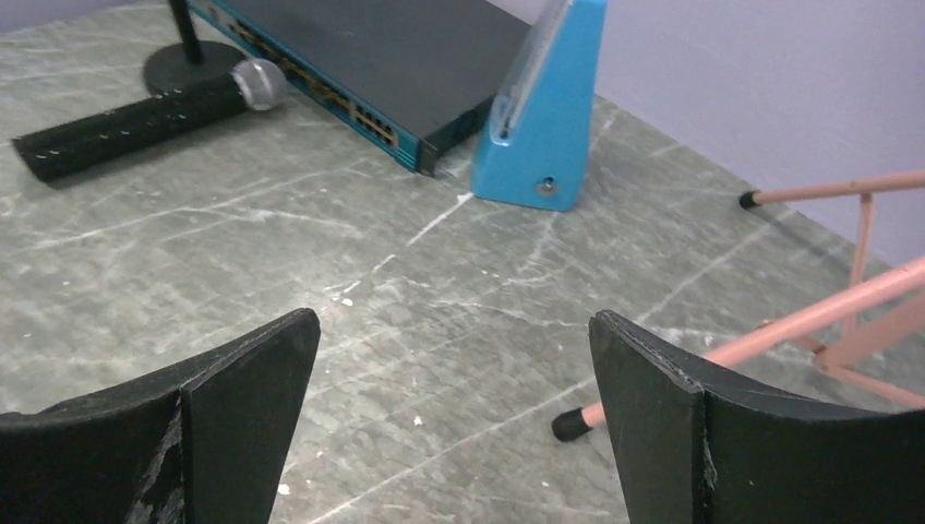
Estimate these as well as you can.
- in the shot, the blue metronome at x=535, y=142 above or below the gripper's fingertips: above
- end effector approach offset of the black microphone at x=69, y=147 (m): 0.250
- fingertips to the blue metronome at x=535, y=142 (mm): 313
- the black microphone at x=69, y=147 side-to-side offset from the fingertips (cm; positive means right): -34.1
